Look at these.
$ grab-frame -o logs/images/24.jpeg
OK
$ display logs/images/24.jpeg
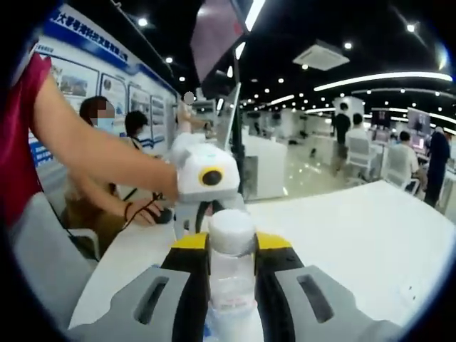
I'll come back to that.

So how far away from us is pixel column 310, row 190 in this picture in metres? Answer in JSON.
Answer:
{"answer_m": 2.31}
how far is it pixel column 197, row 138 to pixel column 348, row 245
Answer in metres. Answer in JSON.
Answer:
{"answer_m": 0.38}
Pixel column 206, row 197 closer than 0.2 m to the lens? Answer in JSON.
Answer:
{"answer": true}
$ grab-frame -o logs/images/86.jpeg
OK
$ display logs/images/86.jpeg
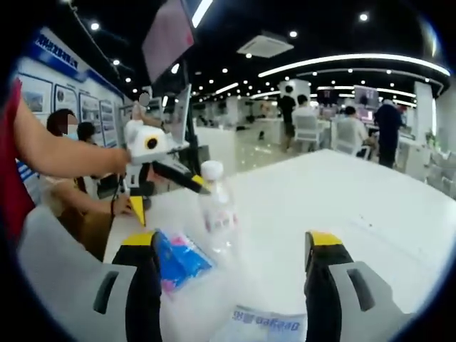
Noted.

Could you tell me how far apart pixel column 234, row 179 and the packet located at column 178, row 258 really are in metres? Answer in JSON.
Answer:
{"answer_m": 0.40}
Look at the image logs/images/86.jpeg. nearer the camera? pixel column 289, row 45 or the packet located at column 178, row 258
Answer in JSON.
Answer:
{"answer": "packet located at column 178, row 258"}
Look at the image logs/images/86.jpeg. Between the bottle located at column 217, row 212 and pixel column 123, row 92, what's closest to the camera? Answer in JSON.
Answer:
{"answer": "bottle located at column 217, row 212"}
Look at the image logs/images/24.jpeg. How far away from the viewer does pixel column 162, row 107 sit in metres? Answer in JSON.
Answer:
{"answer_m": 3.60}
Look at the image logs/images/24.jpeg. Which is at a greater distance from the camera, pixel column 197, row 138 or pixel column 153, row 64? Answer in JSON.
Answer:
{"answer": "pixel column 153, row 64"}
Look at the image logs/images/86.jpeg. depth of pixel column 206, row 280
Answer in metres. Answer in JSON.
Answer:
{"answer_m": 0.20}
